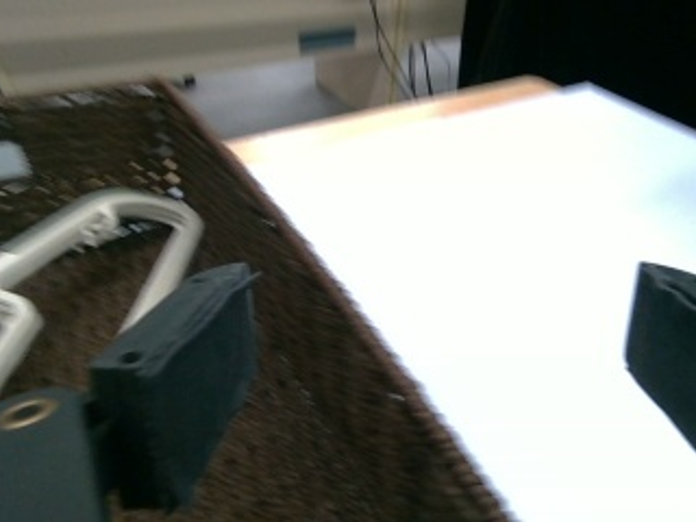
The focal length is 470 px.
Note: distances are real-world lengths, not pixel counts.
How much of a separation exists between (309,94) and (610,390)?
205.1cm

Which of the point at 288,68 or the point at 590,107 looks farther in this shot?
the point at 288,68

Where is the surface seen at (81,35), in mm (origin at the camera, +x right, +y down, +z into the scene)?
(-668, -569, 1252)

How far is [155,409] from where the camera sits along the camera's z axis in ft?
0.211

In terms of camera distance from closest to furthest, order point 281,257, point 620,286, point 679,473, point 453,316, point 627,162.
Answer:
point 281,257, point 679,473, point 453,316, point 620,286, point 627,162

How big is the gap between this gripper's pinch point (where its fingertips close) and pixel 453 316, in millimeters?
225

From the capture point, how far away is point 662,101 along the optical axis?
3.156ft

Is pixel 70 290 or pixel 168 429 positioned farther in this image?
pixel 70 290

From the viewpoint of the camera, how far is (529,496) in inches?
9.15

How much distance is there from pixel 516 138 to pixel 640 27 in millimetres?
714

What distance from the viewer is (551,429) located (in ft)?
0.857

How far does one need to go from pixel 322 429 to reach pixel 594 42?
1.232 meters

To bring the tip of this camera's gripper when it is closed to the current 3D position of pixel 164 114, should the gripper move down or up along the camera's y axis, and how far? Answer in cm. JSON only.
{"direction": "up", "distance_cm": 10.8}

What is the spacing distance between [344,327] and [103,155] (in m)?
0.255

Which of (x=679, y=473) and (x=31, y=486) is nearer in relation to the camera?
(x=31, y=486)

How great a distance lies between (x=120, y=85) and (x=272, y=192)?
15.4 cm

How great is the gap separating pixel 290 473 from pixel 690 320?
0.212 metres

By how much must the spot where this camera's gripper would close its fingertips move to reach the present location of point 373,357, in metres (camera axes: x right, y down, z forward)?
(-0.012, 0.024, 0.040)

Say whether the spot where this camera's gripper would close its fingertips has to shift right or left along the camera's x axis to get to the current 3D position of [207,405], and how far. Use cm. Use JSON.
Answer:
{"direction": "left", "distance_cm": 4.3}

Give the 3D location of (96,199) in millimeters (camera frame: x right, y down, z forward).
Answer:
(-171, -43, 339)

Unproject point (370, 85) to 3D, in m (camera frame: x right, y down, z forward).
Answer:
(0.096, -0.706, 1.900)

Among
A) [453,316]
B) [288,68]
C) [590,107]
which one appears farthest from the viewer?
[288,68]

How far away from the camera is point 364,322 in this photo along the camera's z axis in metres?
0.160

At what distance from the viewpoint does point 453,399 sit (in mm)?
277

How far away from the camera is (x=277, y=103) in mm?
2050

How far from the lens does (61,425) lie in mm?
61

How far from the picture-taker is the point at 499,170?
0.486 meters
